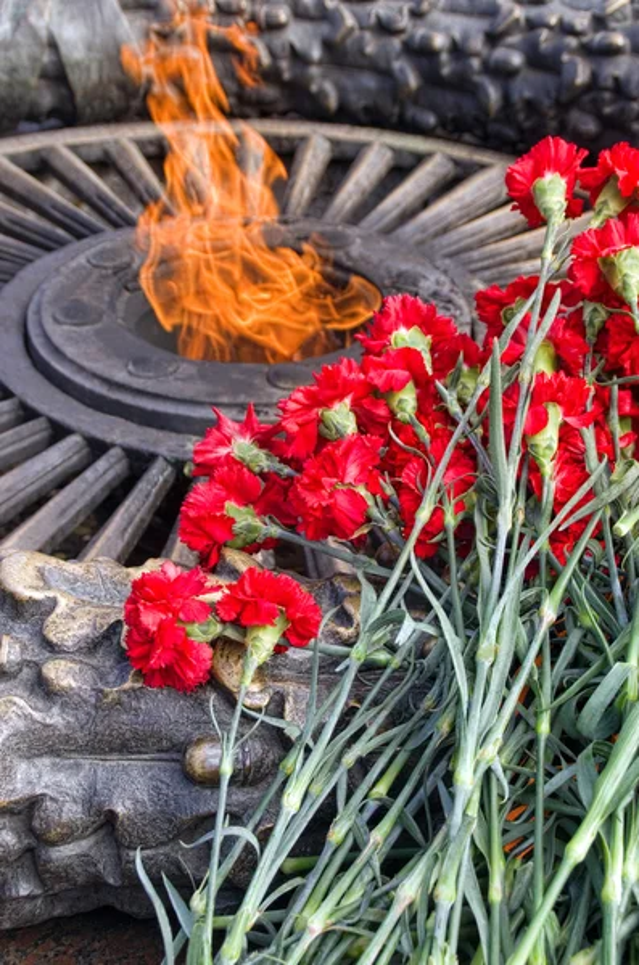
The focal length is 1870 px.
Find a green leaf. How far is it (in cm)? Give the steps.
Pixel: (448, 634)
Opposite edges: (414, 554), (467, 705)
Size in the image = sqrt((467 - 414)**2 + (705 - 554)**2) = 160 px
Physical size ~ 8.0 cm
Depth = focal length * physical size / size in the image = 1870 * 8.0 / 160 = 93.5 cm
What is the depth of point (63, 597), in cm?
112.9
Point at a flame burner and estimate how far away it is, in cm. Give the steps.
Pixel: (145, 357)
Opposite edges: (0, 373), (454, 287)
Size in the image = sqrt((454 - 0)**2 + (373 - 287)**2) = 462 px
Physical size ~ 43.0 cm
Depth = focal length * physical size / size in the image = 1870 * 43.0 / 462 = 174.0 cm
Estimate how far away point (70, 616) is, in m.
1.114
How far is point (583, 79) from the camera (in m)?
2.118
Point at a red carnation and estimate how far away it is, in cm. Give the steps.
Pixel: (419, 335)
Opposite edges: (374, 319), (475, 357)
Size in the image = sqrt((475 - 374)**2 + (357 - 319)**2) = 108 px
Physical size ~ 6.4 cm
Depth = focal length * physical size / size in the image = 1870 * 6.4 / 108 = 110.8 cm
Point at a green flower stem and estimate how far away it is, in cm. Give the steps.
Pixel: (543, 737)
Opposite edges: (538, 964), (548, 476)
Size in the image = sqrt((548 - 538)**2 + (964 - 476)**2) = 488 px
Physical size ~ 24.2 cm
Depth = focal length * physical size / size in the image = 1870 * 24.2 / 488 = 92.7 cm
